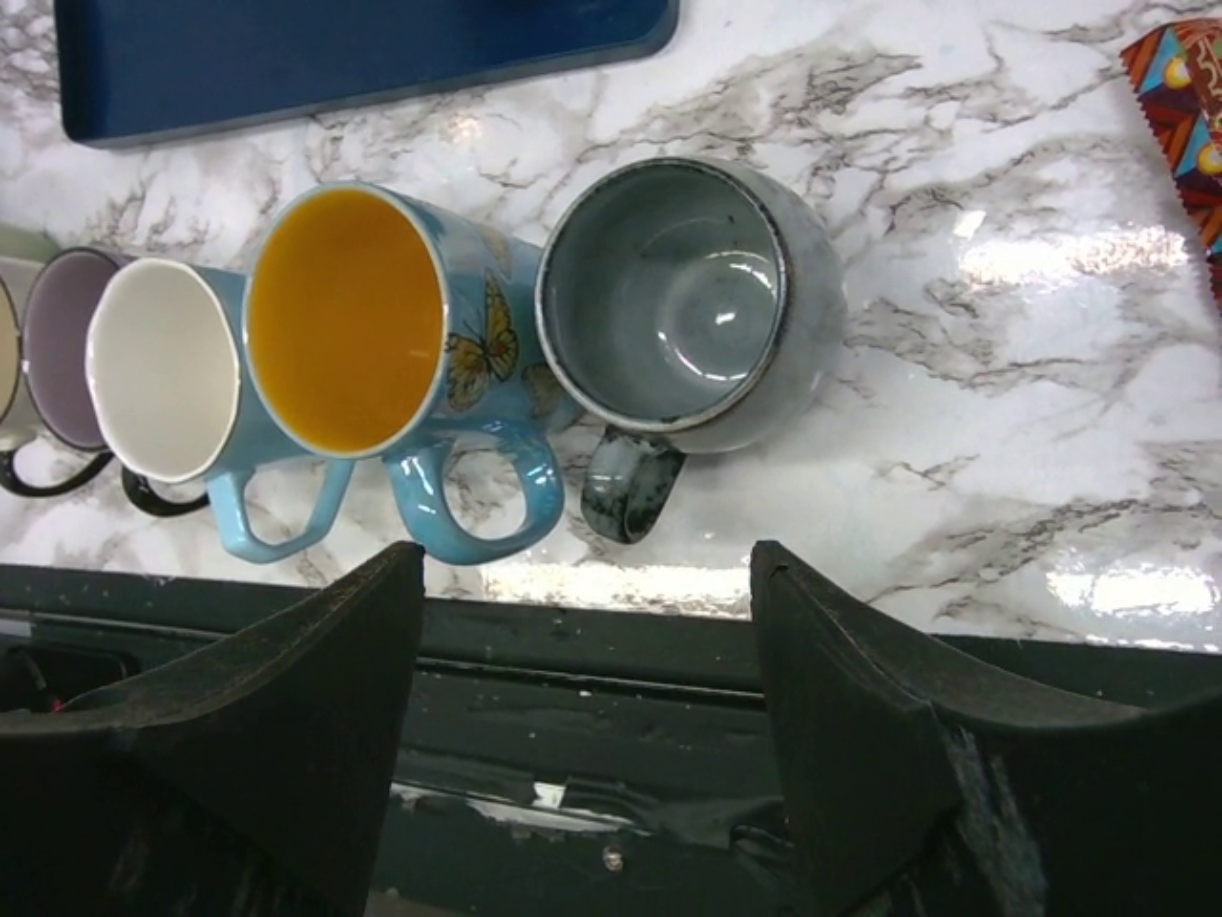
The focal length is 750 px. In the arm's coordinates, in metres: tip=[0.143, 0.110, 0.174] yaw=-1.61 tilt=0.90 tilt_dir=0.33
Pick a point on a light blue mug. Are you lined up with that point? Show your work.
Light blue mug: at (180, 409)
Spot straight below the gripper: (773, 491)
Error right in the picture ≈ -0.213 m
Error up in the picture ≈ 0.036 m
Picture right, in the arm's axes = (cos(yaw), sin(yaw)) = (cos(-1.61), sin(-1.61)) = (-0.039, -0.999)
Picture up, in the arm's axes = (-sin(yaw), cos(yaw)) = (0.999, -0.039)
Move = error right × picture right + error up × picture up = -0.213 × (-0.039, -0.999) + 0.036 × (0.999, -0.039) = (0.044, 0.211) m
Goal = tip + move = (0.143, 0.110) + (0.044, 0.211) = (0.187, 0.321) m
Distance to move = √(0.044² + 0.211²) = 0.216 m
Lined up (within 0.02 m)? 0.216 ≥ 0.02, so no
